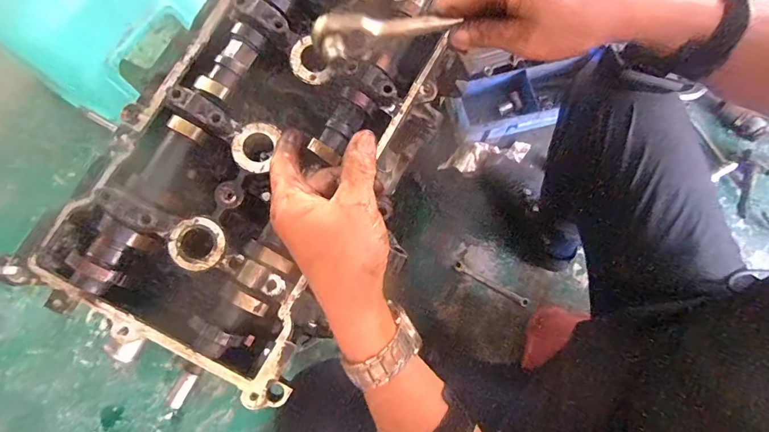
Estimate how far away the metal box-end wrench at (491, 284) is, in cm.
81.4
